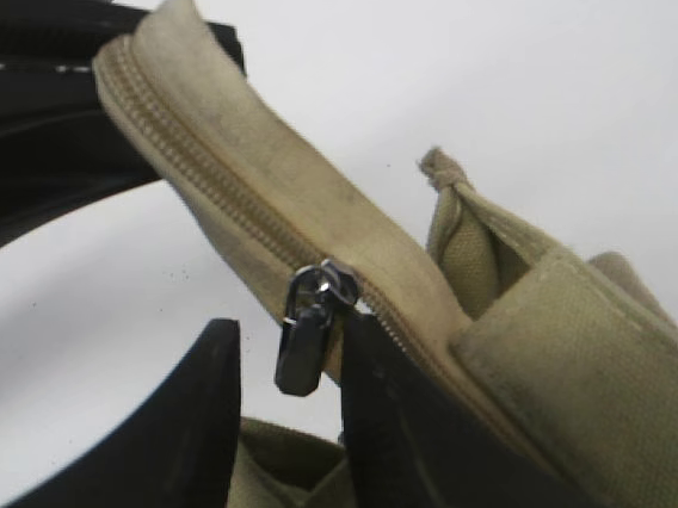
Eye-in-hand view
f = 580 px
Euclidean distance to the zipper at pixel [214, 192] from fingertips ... 0.041 m
